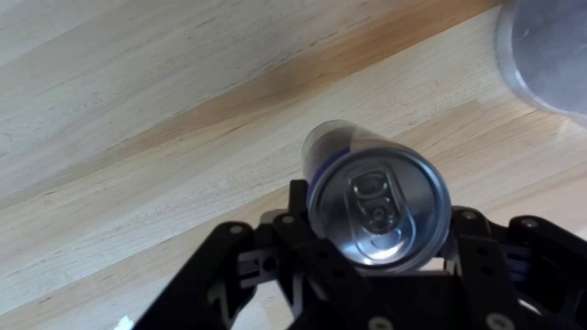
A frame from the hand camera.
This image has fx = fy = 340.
[request] Where along the depth axis is the can, counting from the camera, in cm? No need to be exact.
[reply] 12 centimetres
[request] I'm trying to figure out how much farther back the point at <114, 190> is than the point at <478, 224>. Any idea, in cm? No need to be exact.
[reply] 18 centimetres
[request] Give the depth of the point at <105, 282> relative to the camera. [cm] No need to be exact.
[reply] 32 centimetres
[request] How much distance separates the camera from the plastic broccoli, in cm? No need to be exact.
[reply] Not in this picture
